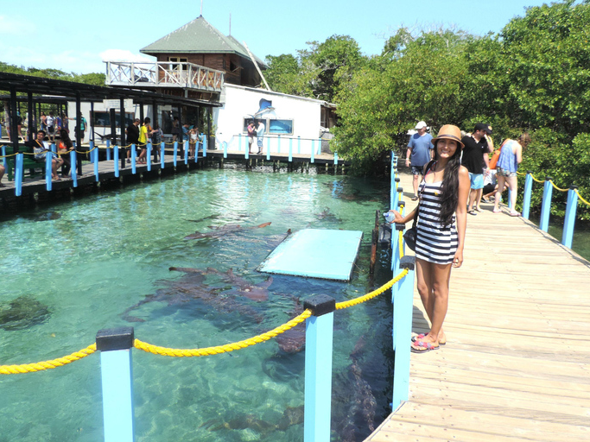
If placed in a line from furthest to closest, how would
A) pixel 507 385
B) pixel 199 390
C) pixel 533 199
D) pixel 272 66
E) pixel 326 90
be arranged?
pixel 272 66
pixel 326 90
pixel 533 199
pixel 199 390
pixel 507 385

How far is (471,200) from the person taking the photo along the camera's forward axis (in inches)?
421

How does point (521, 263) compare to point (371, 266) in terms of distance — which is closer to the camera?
point (521, 263)

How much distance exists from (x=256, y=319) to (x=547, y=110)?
13.9 m

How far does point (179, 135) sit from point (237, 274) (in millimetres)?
17725

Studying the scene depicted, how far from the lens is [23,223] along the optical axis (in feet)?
41.9

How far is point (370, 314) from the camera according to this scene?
24.8ft

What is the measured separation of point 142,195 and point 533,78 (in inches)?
555

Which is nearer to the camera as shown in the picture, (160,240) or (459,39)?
(160,240)

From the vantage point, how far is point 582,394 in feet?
12.3

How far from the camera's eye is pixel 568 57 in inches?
585

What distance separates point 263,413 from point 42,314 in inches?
162

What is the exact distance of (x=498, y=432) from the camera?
129 inches

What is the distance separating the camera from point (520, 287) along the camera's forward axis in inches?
247

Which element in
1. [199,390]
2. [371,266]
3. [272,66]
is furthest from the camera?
[272,66]

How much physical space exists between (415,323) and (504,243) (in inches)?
169

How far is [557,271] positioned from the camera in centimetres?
701

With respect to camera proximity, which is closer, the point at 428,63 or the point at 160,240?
the point at 160,240

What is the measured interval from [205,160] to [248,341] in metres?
25.5

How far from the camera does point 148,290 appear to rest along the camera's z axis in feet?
27.2

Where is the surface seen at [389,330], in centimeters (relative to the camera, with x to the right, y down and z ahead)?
(138, 160, 698)

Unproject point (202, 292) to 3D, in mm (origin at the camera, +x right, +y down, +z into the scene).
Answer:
(-1580, 1220, 8239)

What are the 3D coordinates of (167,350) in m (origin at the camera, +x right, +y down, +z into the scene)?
(-0.66, 0.67, 2.50)
